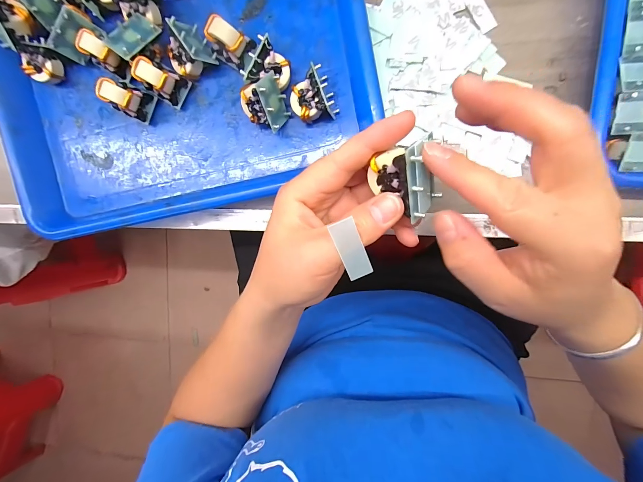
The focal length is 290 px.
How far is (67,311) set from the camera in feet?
3.85

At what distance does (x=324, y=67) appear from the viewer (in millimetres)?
242

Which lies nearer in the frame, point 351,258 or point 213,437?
point 351,258

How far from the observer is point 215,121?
0.26 metres

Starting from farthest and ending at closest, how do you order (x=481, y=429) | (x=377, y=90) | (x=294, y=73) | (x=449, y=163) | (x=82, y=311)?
(x=82, y=311), (x=294, y=73), (x=377, y=90), (x=481, y=429), (x=449, y=163)

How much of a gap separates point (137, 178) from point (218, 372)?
0.644 feet

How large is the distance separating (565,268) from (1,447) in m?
1.76

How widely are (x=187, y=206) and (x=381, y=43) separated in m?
0.21

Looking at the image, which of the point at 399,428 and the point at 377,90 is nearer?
the point at 399,428

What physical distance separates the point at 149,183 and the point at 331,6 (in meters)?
0.22

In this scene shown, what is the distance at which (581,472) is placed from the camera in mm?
159

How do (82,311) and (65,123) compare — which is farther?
(82,311)

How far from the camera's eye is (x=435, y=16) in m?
0.22

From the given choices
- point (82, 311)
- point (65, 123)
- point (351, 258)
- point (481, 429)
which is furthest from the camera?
point (82, 311)

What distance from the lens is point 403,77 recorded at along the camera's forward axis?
0.23 m

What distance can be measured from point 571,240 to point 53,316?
5.279 ft

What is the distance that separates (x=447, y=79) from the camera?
227 mm

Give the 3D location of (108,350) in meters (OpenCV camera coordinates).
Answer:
(-0.933, 0.480, 1.252)

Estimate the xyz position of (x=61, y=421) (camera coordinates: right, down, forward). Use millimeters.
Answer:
(-1094, 759, 1200)

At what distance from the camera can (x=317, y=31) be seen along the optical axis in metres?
0.24

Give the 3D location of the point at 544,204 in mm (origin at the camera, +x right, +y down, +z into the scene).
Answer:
(93, -15, 119)

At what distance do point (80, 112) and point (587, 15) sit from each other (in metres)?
0.44

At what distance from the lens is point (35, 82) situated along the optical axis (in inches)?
10.38
